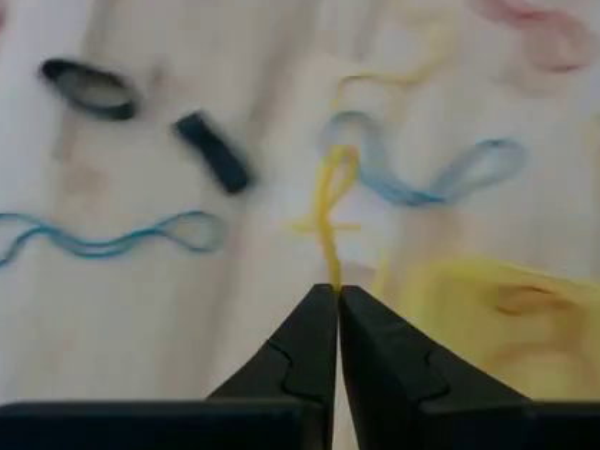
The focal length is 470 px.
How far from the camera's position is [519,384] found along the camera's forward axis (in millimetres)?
307

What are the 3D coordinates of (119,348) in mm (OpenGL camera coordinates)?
(-109, -75, -279)

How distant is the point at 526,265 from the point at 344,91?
0.556ft

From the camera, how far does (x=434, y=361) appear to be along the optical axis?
6.8 cm

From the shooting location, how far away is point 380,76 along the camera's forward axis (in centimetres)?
30.9

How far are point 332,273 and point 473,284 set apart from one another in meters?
0.095

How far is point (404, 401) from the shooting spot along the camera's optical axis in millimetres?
62

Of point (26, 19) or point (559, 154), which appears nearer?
point (26, 19)

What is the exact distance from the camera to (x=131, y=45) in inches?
11.45

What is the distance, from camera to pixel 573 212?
1.049 ft

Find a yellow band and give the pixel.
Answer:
(334, 197)

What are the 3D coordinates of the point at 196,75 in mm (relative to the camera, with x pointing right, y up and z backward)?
(-66, 95, -295)

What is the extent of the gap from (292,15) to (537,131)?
7.28 inches

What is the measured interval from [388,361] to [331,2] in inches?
11.54

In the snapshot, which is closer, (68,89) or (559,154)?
(68,89)

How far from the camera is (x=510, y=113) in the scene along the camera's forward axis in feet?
1.044

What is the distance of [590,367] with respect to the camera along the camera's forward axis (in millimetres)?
313
